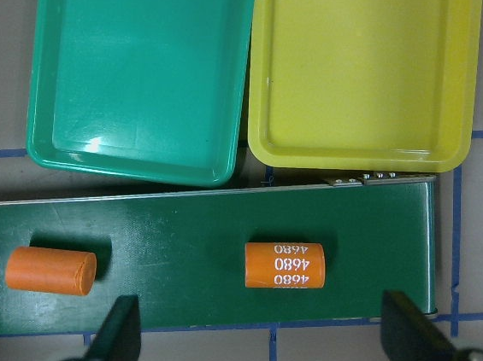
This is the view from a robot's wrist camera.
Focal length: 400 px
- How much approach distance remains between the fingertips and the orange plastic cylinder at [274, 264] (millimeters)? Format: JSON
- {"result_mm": 245}
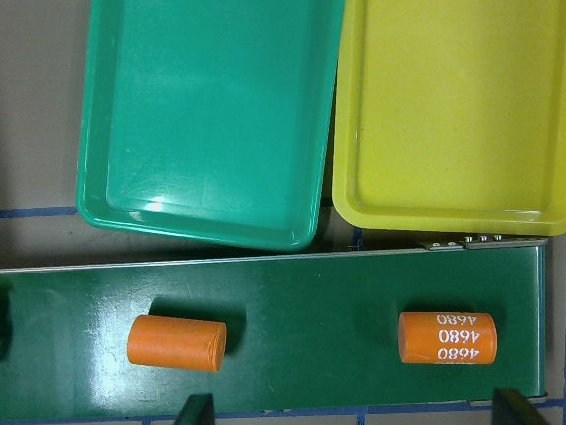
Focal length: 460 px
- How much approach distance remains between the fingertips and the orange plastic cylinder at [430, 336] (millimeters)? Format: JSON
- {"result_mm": 245}
